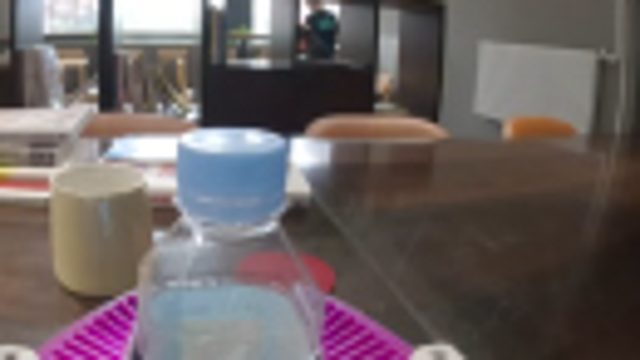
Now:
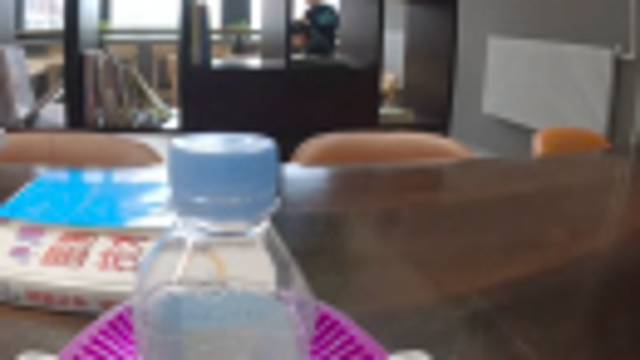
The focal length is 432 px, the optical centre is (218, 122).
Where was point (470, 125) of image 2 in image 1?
[460, 123]
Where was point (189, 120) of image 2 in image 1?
[208, 114]
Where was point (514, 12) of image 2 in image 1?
[504, 19]
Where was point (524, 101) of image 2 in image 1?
[513, 102]
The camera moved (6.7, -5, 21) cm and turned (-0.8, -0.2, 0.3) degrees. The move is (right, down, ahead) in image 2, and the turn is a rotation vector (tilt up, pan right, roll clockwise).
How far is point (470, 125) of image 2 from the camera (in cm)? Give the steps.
In image 1: (460, 123)
Lens distortion: too large to triangulate
Depth ≈ 365.0 cm
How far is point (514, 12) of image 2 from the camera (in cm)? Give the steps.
In image 1: (504, 19)
Lens distortion: too large to triangulate
Depth ≈ 291.9 cm
